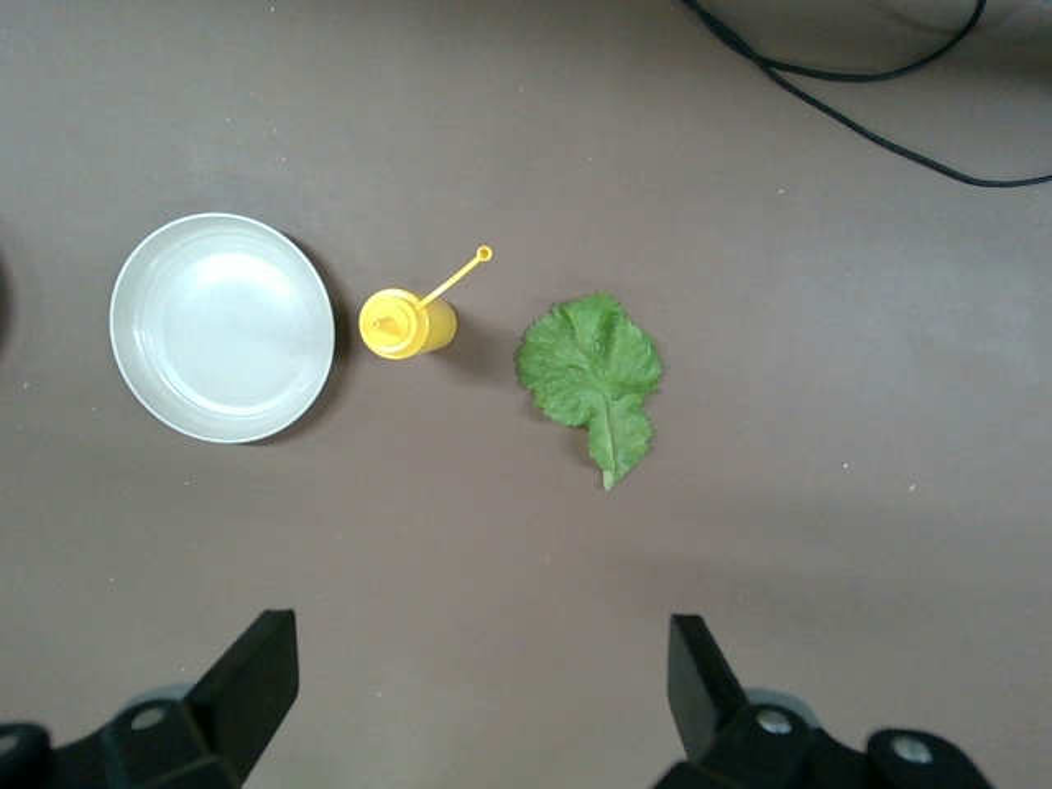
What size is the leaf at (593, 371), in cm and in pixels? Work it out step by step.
Actual span ≈ 14.0 cm
Opposite edges: (546, 315), (648, 437)
Span in the image = √((648 - 546)² + (437 - 315)²) = 159 px
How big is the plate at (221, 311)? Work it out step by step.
Actual span ≈ 19.9 cm
Opposite edges: (222, 214), (222, 442)
Span in the image = 442 - 214 = 228 px
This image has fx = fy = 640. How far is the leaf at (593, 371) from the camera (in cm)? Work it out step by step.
Distance = focal length × actual span / span in the image = 640 × 14.0 / 159 = 56.4 cm
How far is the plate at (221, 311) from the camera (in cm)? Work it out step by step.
Distance = focal length × actual span / span in the image = 640 × 19.9 / 228 = 55.9 cm
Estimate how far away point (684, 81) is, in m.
0.54
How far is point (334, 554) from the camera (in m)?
0.59
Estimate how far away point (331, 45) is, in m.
0.54
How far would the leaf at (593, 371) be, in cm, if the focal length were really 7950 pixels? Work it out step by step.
Distance = focal length × actual span / span in the image = 7950 × 14.0 / 159 = 700.0 cm
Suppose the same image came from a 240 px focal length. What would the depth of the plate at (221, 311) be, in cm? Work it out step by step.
Distance = focal length × actual span / span in the image = 240 × 19.9 / 228 = 20.9 cm
